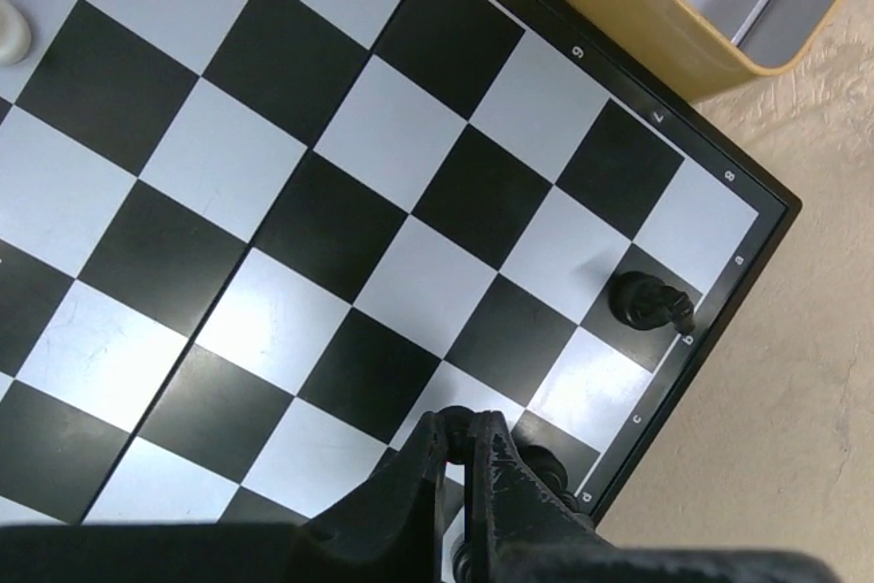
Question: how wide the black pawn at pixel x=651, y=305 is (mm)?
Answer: 17 millimetres

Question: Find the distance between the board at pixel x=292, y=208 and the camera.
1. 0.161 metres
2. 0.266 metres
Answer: 1

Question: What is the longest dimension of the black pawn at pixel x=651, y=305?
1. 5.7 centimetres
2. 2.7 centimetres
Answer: 2

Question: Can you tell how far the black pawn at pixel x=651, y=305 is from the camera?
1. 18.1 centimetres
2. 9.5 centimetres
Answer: 1

